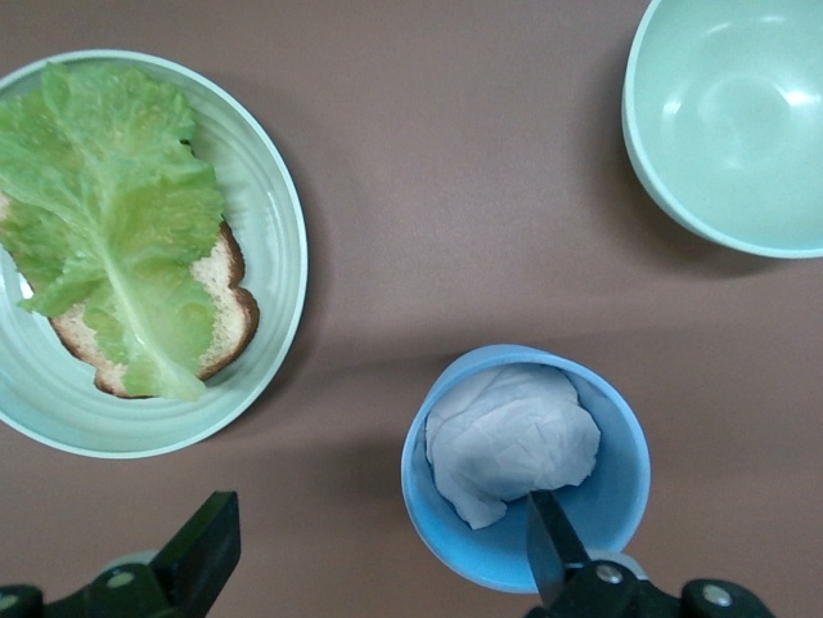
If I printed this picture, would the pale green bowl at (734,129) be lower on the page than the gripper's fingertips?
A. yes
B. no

B

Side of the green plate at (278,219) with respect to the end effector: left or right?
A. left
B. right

A

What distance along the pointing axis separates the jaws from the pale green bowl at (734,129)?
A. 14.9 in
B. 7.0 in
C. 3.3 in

C

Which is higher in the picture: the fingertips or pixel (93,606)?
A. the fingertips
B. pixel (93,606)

A

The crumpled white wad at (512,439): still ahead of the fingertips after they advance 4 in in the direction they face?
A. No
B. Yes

A

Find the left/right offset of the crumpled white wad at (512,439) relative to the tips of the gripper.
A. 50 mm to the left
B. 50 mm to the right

B

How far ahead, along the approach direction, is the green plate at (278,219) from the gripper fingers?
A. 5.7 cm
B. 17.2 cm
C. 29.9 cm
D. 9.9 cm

D

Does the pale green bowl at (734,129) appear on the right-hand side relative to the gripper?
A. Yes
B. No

A

